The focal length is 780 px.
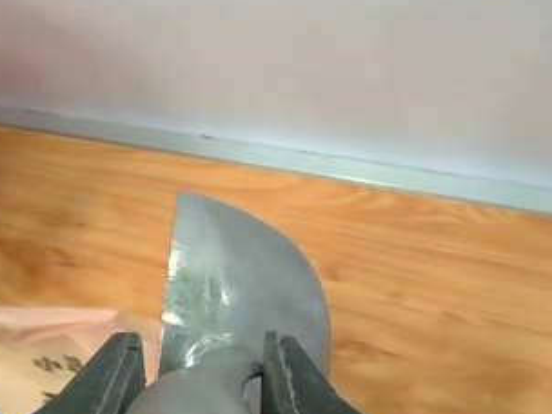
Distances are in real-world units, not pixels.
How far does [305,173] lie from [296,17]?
16.1 centimetres

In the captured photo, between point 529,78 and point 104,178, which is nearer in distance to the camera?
point 529,78

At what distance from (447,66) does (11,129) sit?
0.49 metres

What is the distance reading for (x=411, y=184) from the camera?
0.69 metres

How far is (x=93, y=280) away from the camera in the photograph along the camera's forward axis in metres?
0.70

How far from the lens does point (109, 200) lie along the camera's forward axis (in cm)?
75.5

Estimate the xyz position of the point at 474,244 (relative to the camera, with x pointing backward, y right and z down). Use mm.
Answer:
(-638, 156, 31)

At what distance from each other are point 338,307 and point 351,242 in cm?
6.2

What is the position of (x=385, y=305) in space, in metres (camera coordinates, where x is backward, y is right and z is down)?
(-0.626, 0.085, 0.079)

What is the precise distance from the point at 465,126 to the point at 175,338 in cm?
52.1

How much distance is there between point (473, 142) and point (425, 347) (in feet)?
0.57

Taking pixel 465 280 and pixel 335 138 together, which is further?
pixel 335 138

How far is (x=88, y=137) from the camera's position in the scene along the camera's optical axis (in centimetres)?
81.5

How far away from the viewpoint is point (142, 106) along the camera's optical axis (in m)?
0.78

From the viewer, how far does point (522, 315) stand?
0.60m

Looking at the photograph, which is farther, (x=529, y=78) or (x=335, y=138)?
(x=335, y=138)

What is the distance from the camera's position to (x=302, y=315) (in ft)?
0.57

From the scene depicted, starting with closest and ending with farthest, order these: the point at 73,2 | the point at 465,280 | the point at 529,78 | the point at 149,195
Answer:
the point at 529,78 → the point at 465,280 → the point at 73,2 → the point at 149,195

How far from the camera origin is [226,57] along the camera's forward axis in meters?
0.67

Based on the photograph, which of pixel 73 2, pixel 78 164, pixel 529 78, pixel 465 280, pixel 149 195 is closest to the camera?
pixel 529 78

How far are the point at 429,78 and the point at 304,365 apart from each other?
0.51 m

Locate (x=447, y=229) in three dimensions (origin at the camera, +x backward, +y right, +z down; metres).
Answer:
(-0.651, 0.137, 0.020)

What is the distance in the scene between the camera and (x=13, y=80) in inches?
32.65
